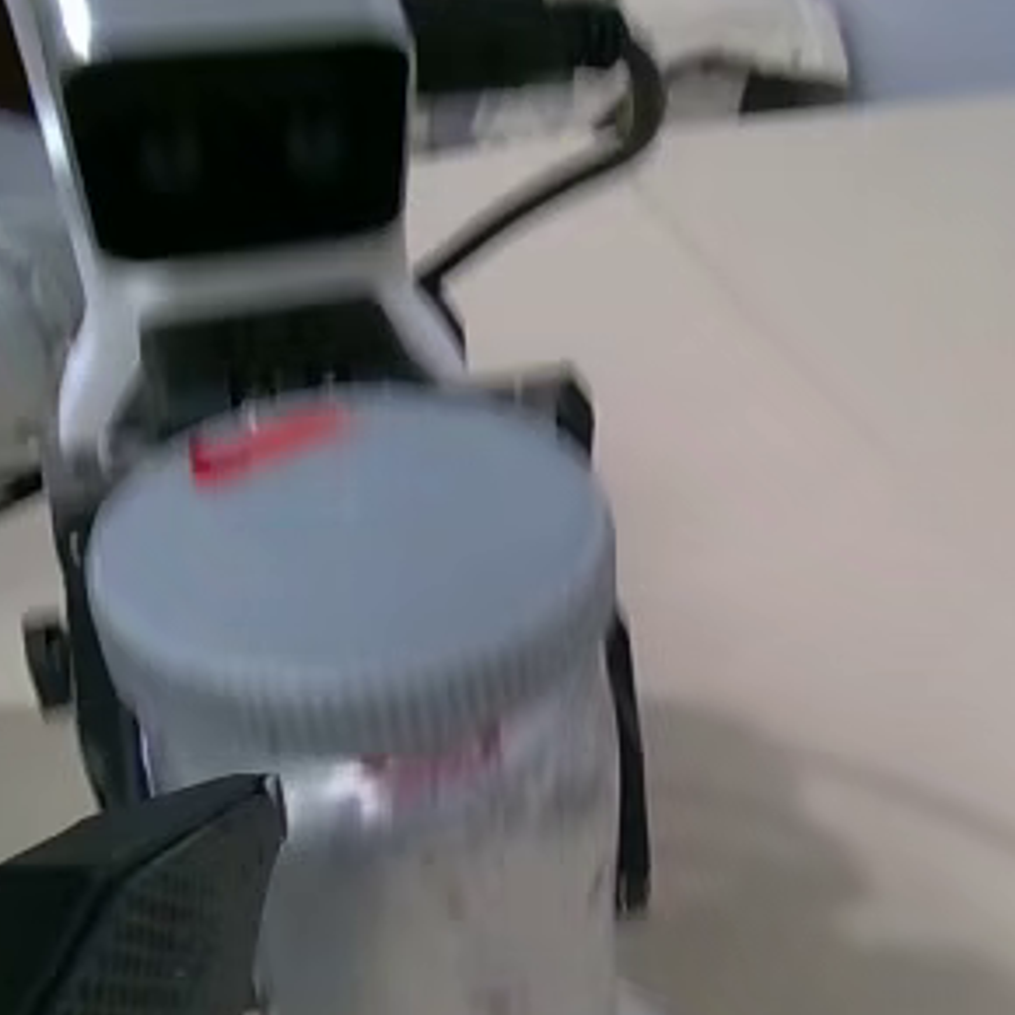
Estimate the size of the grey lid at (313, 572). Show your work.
Real span: about 4.6 cm
Edge pixels: (89, 572), (610, 572)
Span in pixels = 610 - 89 = 521 px
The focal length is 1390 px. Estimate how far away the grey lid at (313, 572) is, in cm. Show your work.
Distance from the camera = focal length * real span / span in pixels = 1390 * 4.6 / 521 = 12.3 cm
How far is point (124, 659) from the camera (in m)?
0.118
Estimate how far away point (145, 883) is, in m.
0.078
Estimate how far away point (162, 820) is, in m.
0.088
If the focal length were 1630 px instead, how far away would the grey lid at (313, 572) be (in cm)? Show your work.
Distance from the camera = focal length * real span / span in pixels = 1630 * 4.6 / 521 = 14.4 cm
